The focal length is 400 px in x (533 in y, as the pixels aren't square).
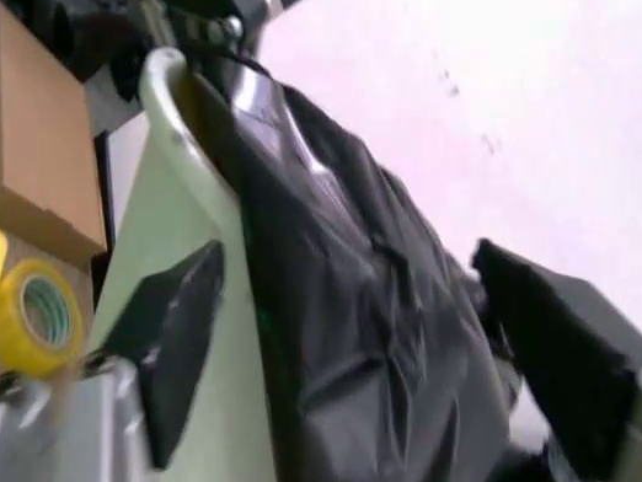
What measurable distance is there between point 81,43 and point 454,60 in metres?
0.723

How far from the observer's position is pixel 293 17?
2.667 feet

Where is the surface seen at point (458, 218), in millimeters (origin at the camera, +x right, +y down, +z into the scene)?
(192, -24, 567)

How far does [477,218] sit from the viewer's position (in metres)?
0.559

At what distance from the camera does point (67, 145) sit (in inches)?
27.29

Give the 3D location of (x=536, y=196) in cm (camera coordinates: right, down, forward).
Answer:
(29.1, -4.5, 54.7)

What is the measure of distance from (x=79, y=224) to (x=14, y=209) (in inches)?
3.99

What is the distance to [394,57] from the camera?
2.307 feet

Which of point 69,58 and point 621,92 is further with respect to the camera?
point 69,58

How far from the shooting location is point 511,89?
61.6cm

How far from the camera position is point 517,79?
619 mm

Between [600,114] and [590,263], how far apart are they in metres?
0.173

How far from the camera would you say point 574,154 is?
0.553 meters

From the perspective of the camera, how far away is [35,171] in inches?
23.53

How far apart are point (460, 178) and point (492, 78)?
144 millimetres

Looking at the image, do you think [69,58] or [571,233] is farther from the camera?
[69,58]

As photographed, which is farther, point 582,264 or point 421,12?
point 421,12

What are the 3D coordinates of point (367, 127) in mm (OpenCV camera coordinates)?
(75, -140, 666)

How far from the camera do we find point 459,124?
620 mm

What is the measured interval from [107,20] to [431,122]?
679mm

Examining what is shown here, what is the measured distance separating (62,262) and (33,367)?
194 mm
